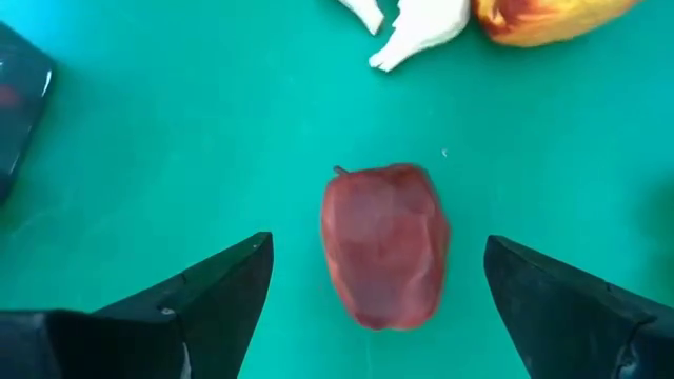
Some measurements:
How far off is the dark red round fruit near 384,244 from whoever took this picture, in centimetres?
Approximately 15.2 cm.
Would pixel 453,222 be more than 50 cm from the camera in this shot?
No
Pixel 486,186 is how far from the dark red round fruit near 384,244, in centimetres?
Around 9.5 cm.
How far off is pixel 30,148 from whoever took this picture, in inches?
I'd estimate 9.4 in.
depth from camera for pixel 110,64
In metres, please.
0.246 m from the camera.
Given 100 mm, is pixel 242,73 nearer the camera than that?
No
